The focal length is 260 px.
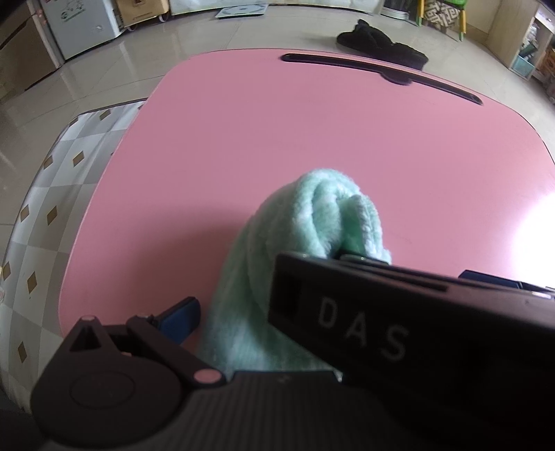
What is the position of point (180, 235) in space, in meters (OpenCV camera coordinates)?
(-0.074, -0.003, 0.173)

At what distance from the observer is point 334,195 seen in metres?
0.11

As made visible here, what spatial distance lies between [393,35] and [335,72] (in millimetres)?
1119

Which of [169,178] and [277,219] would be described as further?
[169,178]

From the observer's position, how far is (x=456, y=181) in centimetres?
19.2

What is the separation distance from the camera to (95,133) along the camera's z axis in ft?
1.92

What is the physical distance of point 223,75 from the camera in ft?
0.83

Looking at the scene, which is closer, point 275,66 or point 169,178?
point 169,178

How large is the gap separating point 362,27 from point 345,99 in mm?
789

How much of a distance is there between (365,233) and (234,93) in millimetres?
223

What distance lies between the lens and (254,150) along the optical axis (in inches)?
8.00

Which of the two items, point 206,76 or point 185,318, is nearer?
point 185,318

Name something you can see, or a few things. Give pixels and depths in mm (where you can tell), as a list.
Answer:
- mint-green towel (312,222): 101 mm
- checkered cushion (52,194)
- pink table (278,132): 212 mm

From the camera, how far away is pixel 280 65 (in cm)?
26.0

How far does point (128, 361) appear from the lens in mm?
60

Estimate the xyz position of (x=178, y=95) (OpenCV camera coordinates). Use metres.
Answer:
(-0.119, -0.163, 0.242)

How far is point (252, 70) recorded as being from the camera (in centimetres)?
25.7

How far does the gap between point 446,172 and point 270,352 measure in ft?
0.69
